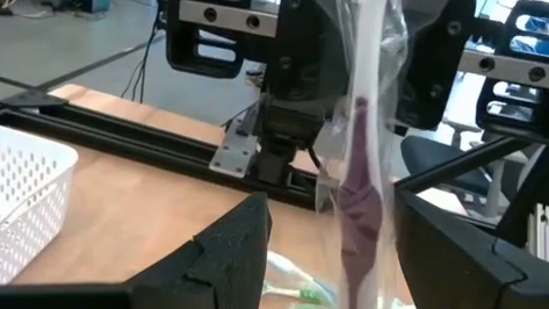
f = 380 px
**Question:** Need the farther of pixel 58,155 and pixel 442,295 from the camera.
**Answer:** pixel 58,155

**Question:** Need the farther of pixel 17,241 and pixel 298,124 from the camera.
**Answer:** pixel 298,124

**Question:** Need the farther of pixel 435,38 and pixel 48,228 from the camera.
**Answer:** pixel 48,228

